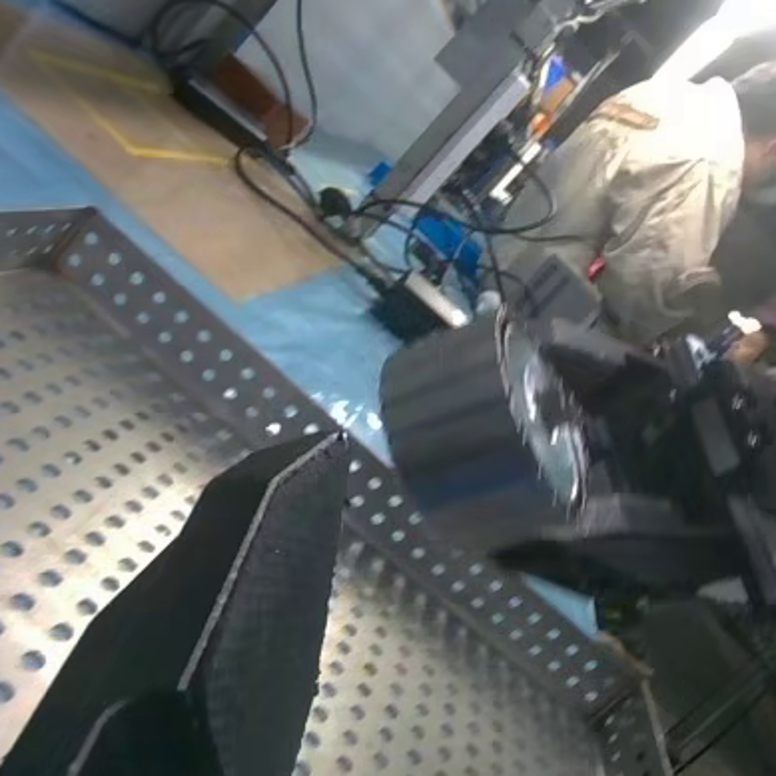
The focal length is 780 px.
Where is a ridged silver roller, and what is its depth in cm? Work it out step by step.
Position in the image: (481, 419)
Endpoints: (435, 334), (536, 536)
Apparent size = sqrt((536 - 435)^2 + (536 - 334)^2) = 226 px
Real size ≈ 4.2 cm
Depth = focal length * real size / apparent size = 780 * 4.2 / 226 = 14.5 cm
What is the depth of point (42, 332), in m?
0.339
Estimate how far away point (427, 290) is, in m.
0.816
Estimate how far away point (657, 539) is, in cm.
16.8
